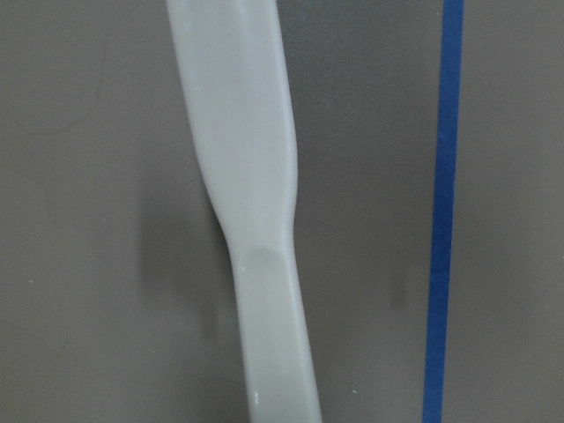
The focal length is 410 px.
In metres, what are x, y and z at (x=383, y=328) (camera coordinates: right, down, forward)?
(0.051, 0.060, 0.207)

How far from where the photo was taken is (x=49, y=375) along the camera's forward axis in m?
0.208

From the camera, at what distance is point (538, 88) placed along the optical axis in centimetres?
20.0

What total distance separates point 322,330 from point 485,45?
0.162m

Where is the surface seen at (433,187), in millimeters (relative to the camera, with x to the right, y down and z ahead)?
(75, -11, 203)

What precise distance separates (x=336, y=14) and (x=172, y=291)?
0.158 meters

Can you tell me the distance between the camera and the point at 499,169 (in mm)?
202

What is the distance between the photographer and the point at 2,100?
199mm

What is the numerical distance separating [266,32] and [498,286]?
165mm

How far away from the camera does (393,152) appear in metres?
0.201

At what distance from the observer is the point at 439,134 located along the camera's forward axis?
0.201 meters

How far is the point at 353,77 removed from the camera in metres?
0.199

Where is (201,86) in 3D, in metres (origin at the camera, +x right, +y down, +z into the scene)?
(-0.029, -0.044, 0.147)

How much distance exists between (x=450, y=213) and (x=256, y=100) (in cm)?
11.7

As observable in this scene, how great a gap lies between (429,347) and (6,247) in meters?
0.220

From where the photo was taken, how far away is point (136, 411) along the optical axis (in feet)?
0.686

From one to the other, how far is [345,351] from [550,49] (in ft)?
0.592

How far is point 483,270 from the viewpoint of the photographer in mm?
205
